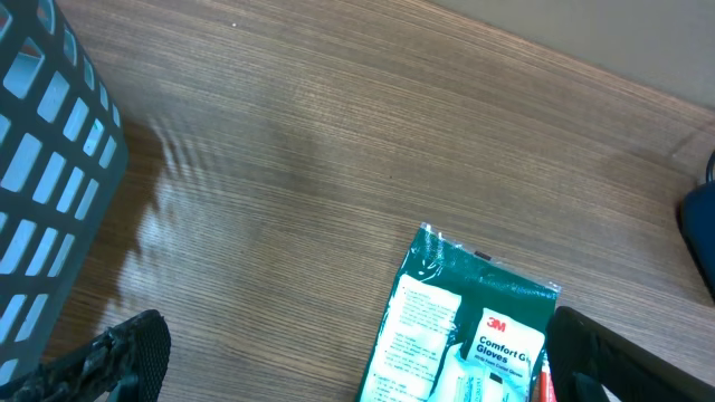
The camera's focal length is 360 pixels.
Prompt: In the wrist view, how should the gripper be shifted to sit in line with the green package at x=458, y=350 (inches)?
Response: 3.1 in to the right and 6.1 in down.

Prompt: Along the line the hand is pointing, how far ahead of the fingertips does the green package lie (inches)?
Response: 5.2 in.

